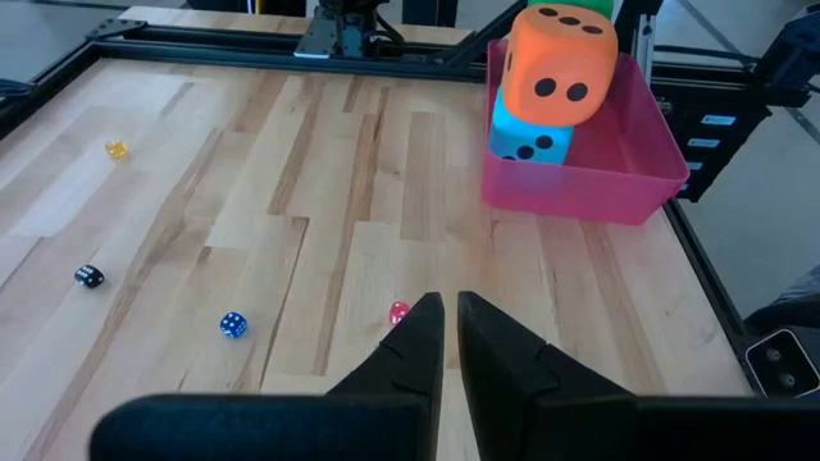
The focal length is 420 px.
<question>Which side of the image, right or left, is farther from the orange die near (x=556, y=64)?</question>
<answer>left</answer>
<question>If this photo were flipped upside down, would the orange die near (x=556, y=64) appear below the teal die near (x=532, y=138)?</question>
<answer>yes</answer>
